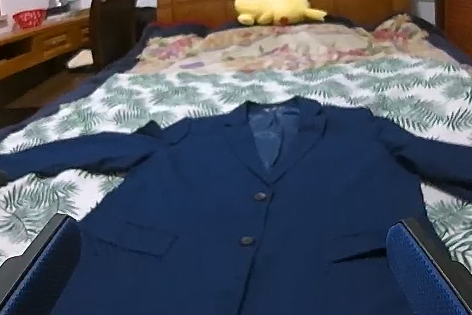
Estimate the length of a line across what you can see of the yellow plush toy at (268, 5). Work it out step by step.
Actual size ≈ 37.7 cm
Endpoints: (235, 8), (308, 3)
Size in pixels = sqrt((308 - 235)^2 + (8 - 3)^2) = 73 px
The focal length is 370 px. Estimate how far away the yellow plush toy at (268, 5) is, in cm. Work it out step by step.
Distance = focal length * actual size / size in pixels = 370 * 37.7 / 73 = 191.1 cm
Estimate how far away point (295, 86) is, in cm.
105.8
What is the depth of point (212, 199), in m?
0.526
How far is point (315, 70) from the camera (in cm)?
120.5
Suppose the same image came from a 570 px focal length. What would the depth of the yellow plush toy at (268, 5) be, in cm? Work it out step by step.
Distance = focal length * actual size / size in pixels = 570 * 37.7 / 73 = 294.4 cm
